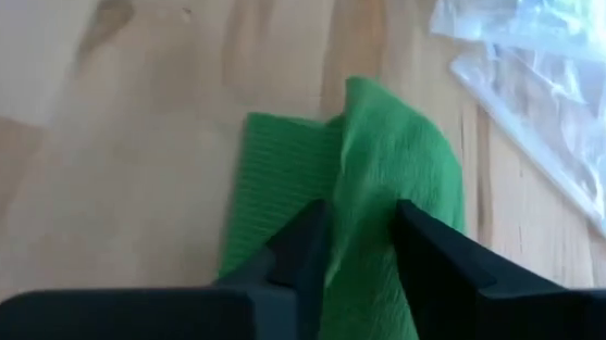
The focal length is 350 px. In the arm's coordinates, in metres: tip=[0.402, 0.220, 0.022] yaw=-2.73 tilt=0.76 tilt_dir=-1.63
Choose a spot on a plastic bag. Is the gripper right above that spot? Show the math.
Plastic bag: at (582, 110)
Spot straight below the gripper: (363, 214)
Offset right in the picture ≈ 0.175 m
Offset up in the picture ≈ 0.078 m
Picture right, in the arm's axes = (cos(yaw), sin(yaw)) = (cos(-2.73), sin(-2.73)) = (-0.916, -0.400)
Picture up, in the arm's axes = (-sin(yaw), cos(yaw)) = (0.400, -0.916)
Move = offset right × picture right + offset up × picture up = 0.175 × (-0.916, -0.400) + 0.078 × (0.400, -0.916) = (-0.129, -0.141) m
Goal = tip + move = (0.402, 0.220) + (-0.129, -0.141) = (0.273, 0.079) m
Length of the move = √((-0.129)² + (-0.141)²) = 0.191 m
Lined up (within 0.02 m)? 0.191 ≥ 0.02, so no
